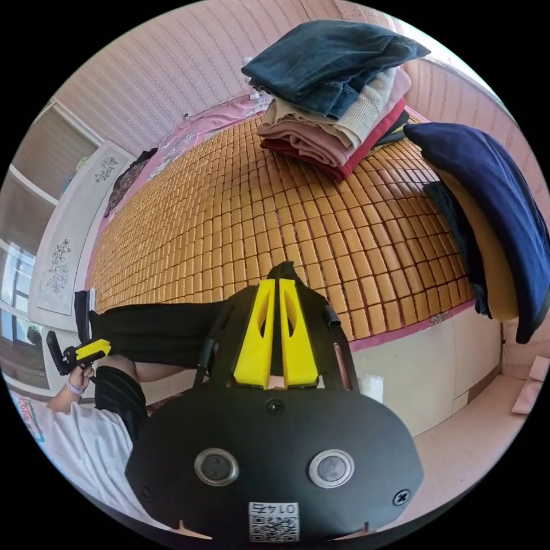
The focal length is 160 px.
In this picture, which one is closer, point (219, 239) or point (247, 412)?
point (247, 412)

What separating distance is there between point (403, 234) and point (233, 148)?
0.476 m

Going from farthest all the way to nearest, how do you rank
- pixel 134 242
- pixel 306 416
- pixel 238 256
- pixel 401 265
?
1. pixel 134 242
2. pixel 238 256
3. pixel 401 265
4. pixel 306 416

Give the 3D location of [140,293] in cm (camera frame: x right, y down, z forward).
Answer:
(-34.2, 3.0, 31.7)

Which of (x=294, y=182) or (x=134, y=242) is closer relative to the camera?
(x=294, y=182)

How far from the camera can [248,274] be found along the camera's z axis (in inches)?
9.14

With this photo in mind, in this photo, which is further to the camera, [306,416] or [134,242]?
[134,242]

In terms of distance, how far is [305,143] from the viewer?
0.175 metres

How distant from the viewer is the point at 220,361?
0.063m

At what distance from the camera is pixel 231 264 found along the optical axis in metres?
0.245

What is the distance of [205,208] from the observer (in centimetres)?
30.4

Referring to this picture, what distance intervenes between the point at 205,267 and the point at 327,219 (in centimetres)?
21.2

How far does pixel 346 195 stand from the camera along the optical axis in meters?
0.216

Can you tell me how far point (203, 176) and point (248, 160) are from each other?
138 mm

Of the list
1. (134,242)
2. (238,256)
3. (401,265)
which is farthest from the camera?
(134,242)

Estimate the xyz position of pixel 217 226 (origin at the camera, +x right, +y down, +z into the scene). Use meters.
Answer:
(-0.108, -0.101, 0.277)

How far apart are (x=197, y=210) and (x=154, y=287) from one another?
196 millimetres

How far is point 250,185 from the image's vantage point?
0.286 m

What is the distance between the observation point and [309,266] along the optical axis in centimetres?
20.9

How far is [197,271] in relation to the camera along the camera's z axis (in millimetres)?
264

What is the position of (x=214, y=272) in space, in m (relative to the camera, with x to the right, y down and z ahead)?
(-0.101, -0.014, 0.252)

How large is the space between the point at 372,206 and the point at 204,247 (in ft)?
0.946

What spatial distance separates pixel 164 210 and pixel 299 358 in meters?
0.528
